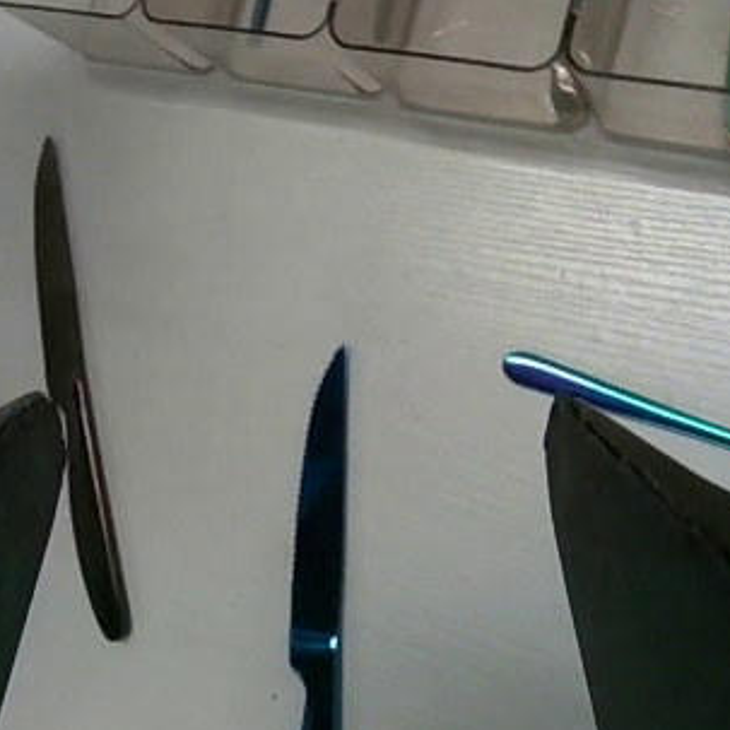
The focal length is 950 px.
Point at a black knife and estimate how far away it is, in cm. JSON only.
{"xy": [49, 222], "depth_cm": 41.6}
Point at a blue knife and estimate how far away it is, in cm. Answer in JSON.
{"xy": [324, 480], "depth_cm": 34.9}
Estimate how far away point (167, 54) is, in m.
0.382
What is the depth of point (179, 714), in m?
0.360
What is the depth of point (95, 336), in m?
0.400
